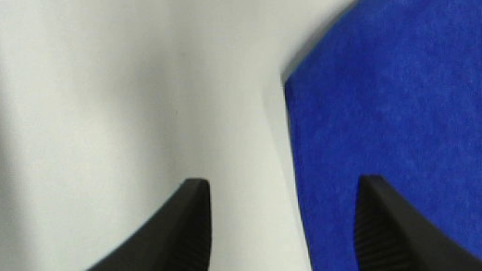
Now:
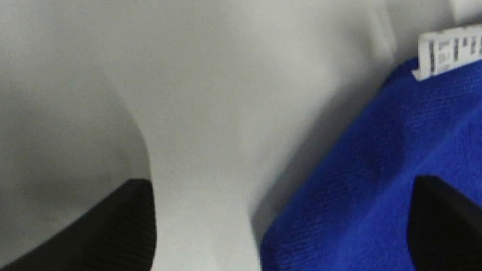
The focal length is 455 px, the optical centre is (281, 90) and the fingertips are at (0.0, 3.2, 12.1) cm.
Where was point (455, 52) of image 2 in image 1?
out of view
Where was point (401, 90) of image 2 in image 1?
[364, 4]
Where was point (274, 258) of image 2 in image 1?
[291, 90]
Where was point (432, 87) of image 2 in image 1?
[381, 0]
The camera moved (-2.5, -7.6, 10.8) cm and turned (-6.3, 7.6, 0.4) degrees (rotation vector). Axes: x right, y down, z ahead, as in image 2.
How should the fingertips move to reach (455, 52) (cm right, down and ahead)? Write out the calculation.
Match in image 1: out of view, so can't triangulate
Depth by eye ≈ 13.1 cm
Right of the camera = (x − centre x) × depth / focal length = (455 − 281) × 13.1 / 455 = 5.0 cm
Down from the camera = (y − centre y) × depth / focal length = (52 − 90) × 13.1 / 455 = -1.1 cm
Offset = (right, down, depth) − fingertips = (5.0, -1.1, 13.1) − (0.0, 3.2, 12.1) = (5.0, -4.3, 1.0) cm
Between the fingers? no
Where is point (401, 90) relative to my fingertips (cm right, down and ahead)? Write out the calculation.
Match in image 1: (364, 4)
Lens distortion: small
Without the rotation = (364, 4) rotated by (6.3, -7.6, -0.4) degrees = (303, -48)
Parallax in y = -48 − 90 = -138 px
Pixels from centre = -48 − 90 = -138 px
Depth = (focal length × move down − pixels from centre × move ahead) / parallax = (455 × (-7.6) − (-138) × 10.8) / (-138) = (-3458 − (-1490.4)) / (-138) = -1967.6 / (-138) = 14.3 cm
Right of the camera = (x − centre x) × depth / focal length = (401 − 281) × 14.3 / 455 = 3.8 cm
Down from the camera = (y − centre y) × depth / focal length = (90 − 90) × 14.3 / 455 = 0.0 cm
Offset = (right, down, depth) − fingertips = (3.8, 0.0, 14.3) − (0.0, 3.2, 12.1) = (3.8, -3.2, 2.2) cm
Between the fingers? no
